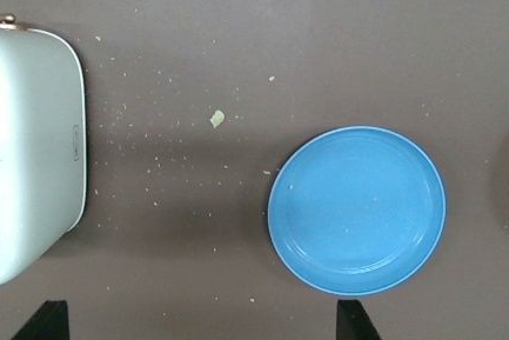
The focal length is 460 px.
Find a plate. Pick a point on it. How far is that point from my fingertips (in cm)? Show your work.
Where the fingertips would meet: at (204, 310), depth: about 16.4 cm
Plate: at (359, 200), depth: about 52.6 cm
Ahead = object depth - fingertip depth = 52.6 - 16.4 = 36.2 cm
Right of the fingertips: about 15.6 cm
Down from the fingertips: about 1.0 cm
Distance = sqrt(ahead^2 + right^2 + down^2) = sqrt(36.2^2 + 15.6^2 + 1.0^2) = 39.4 cm
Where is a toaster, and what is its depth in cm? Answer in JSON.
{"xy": [6, 73], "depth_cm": 35.5}
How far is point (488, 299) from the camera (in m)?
0.55
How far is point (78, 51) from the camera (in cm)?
50.4
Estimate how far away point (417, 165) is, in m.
0.51
